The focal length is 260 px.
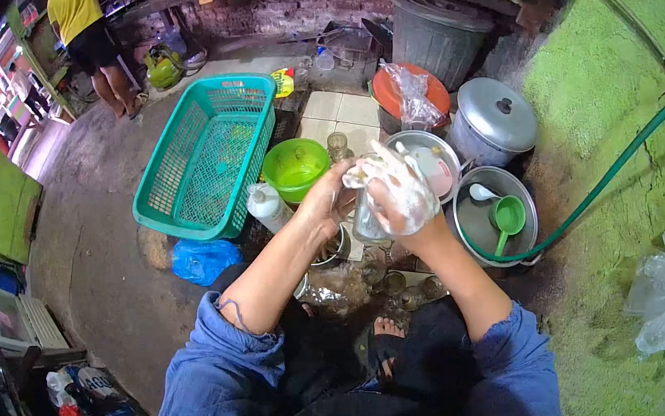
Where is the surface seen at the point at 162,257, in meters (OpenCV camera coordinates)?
(-0.670, 0.193, 0.826)

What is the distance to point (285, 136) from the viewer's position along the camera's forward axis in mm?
995

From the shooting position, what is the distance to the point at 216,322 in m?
0.272

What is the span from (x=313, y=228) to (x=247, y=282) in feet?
0.360

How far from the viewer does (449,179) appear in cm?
85.0

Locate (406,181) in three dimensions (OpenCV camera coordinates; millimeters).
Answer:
(86, -31, 285)

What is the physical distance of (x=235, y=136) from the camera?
962 millimetres

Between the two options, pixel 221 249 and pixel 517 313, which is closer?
pixel 517 313

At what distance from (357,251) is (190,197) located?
26.36 inches

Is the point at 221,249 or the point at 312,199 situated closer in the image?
the point at 312,199

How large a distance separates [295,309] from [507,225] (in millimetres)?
772

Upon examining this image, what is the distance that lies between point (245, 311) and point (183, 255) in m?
0.634

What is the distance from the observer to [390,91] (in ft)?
2.761

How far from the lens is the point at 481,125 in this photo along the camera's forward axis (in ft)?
2.167

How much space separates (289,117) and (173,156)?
1.645 ft

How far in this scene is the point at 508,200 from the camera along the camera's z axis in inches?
30.04

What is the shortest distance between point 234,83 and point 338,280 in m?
0.856

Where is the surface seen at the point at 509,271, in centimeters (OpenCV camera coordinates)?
(65.8, 24.0, 76.2)

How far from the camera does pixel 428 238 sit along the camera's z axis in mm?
298

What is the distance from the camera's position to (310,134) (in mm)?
1105
